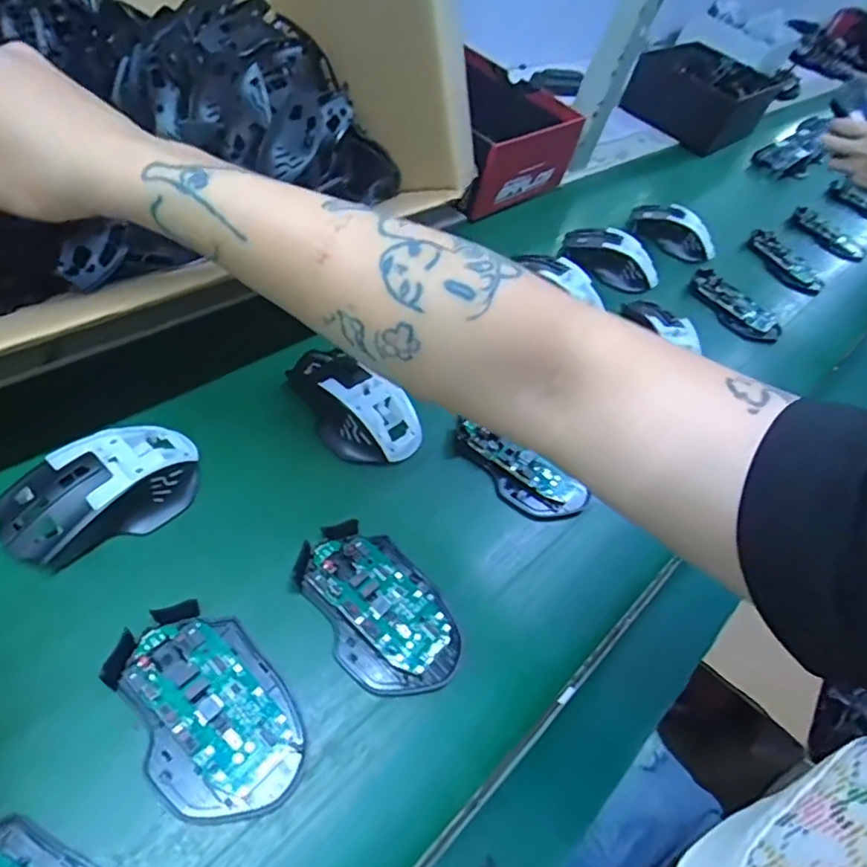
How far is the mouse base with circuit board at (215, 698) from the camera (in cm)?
30.8
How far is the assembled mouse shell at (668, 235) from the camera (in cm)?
72.8
